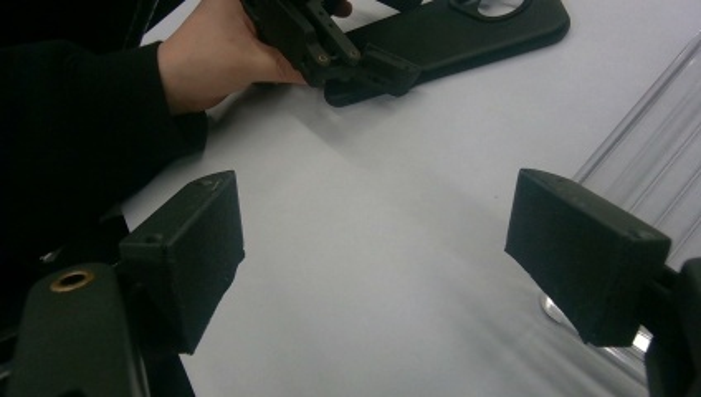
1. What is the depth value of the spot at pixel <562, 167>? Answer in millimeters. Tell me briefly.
The spot at pixel <562, 167> appears at a camera distance of 178 millimeters.
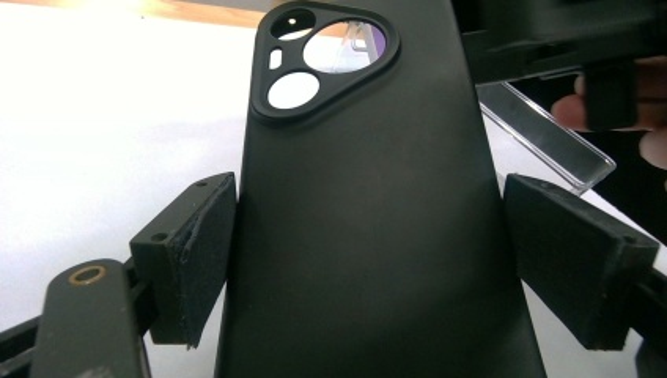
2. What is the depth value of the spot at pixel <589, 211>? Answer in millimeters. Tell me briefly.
The spot at pixel <589, 211> appears at a camera distance of 68 millimeters.
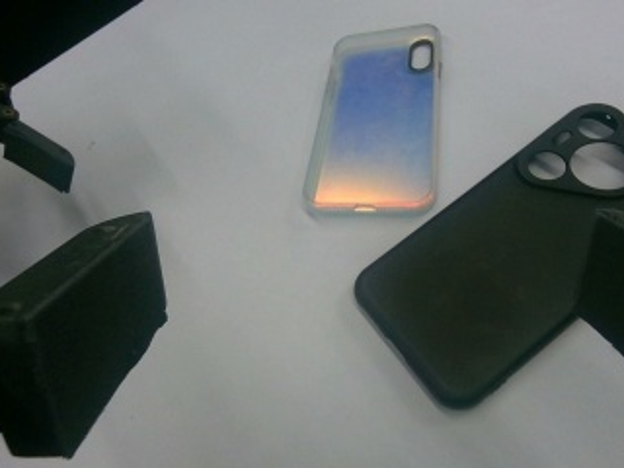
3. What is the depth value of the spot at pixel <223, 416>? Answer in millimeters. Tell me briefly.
The spot at pixel <223, 416> appears at a camera distance of 199 millimeters.
